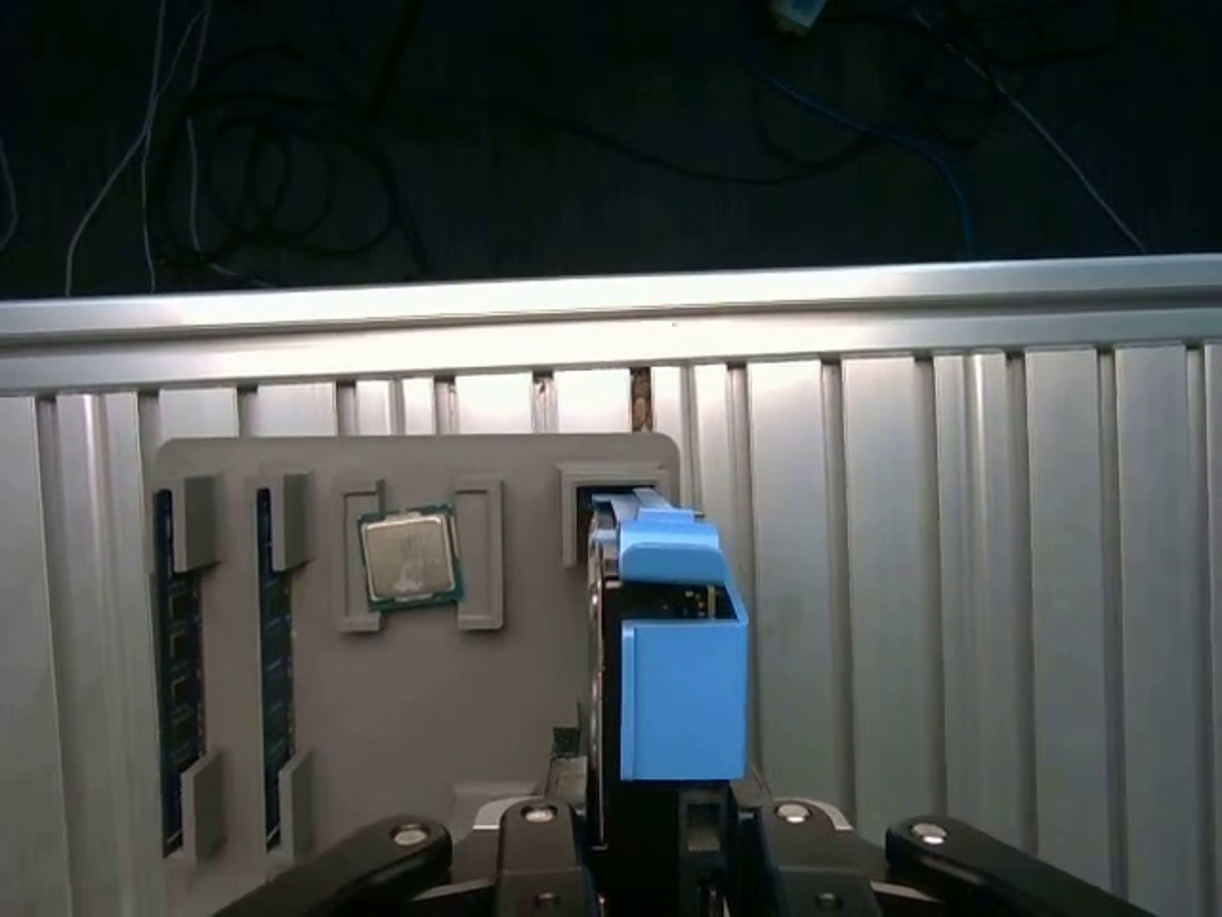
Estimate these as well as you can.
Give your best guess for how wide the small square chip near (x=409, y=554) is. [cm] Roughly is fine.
About 3 centimeters, judging by the image.
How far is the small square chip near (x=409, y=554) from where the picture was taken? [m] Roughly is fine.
I'd say 0.29 meters.
